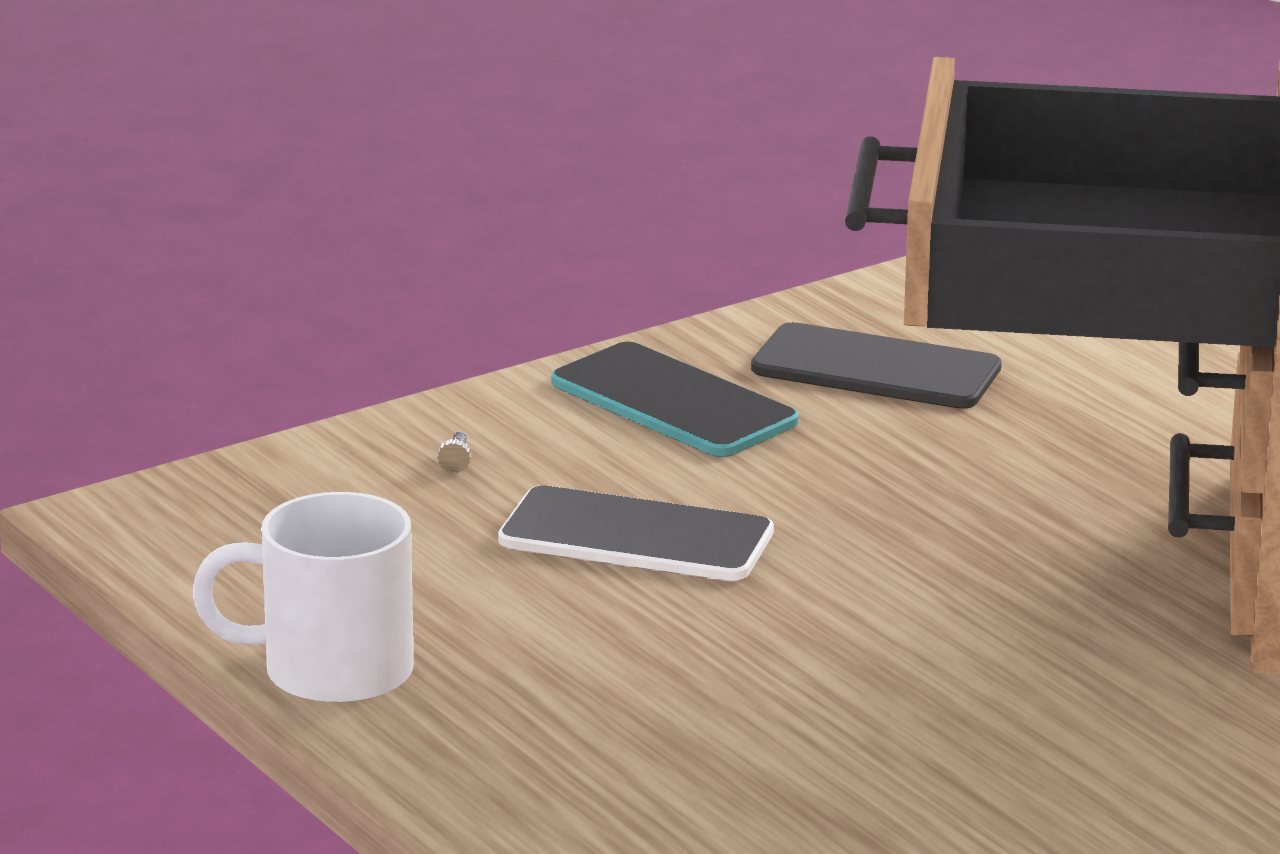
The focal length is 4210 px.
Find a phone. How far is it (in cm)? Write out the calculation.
Location: (637, 533)
Opposite edges: (510, 515), (762, 551)
Size in pixels = √((762 − 510)² + (551 − 515)²) = 255 px
Physical size ≈ 14.6 cm
Depth = focal length × physical size / size in pixels = 4210 × 14.6 / 255 = 241.0 cm
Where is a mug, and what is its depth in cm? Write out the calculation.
Location: (326, 596)
Opposite edges: (194, 599), (411, 595)
Size in pixels = √((411 − 194)² + (599 − 595)²) = 217 px
Physical size ≈ 11.4 cm
Depth = focal length × physical size / size in pixels = 4210 × 11.4 / 217 = 221.2 cm
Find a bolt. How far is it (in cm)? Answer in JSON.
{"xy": [455, 453], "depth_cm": 241.8}
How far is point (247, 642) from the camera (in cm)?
220.2
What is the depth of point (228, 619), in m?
2.263
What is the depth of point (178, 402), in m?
4.249
